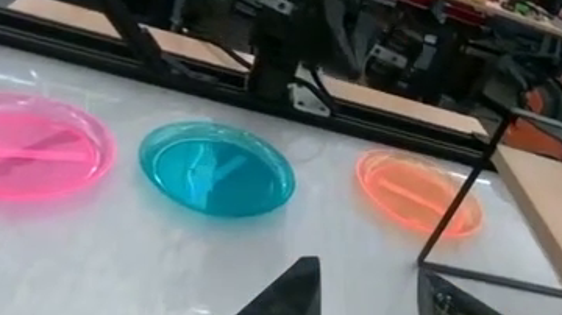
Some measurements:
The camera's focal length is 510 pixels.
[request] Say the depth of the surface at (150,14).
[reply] Approximately 2710 mm.
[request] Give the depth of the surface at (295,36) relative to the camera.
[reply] The depth is 428 mm.
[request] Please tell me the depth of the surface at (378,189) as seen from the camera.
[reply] Maybe 571 mm.
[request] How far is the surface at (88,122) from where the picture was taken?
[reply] 512 mm from the camera.
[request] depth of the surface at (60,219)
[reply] Close to 405 mm.
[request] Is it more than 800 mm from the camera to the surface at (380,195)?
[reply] No
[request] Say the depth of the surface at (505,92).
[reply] The depth is 3159 mm.
